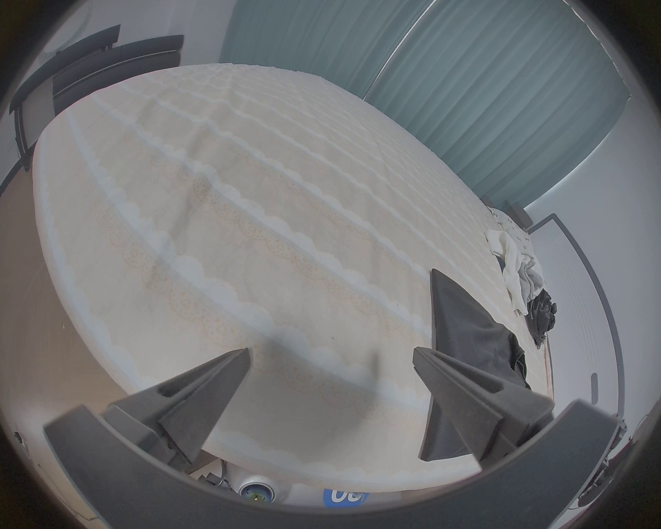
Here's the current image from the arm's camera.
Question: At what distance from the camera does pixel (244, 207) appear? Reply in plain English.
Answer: It's roughly 144 mm from the lens.

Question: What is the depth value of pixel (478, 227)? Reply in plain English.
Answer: 513 mm from the camera.

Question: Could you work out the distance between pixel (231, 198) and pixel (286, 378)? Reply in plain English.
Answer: 149 mm

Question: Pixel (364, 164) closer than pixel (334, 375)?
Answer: No.

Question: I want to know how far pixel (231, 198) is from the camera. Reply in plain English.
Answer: Maybe 142 mm.

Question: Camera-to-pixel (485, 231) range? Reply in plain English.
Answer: Somewhere near 518 mm.

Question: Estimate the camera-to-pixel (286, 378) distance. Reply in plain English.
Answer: About 98 mm.

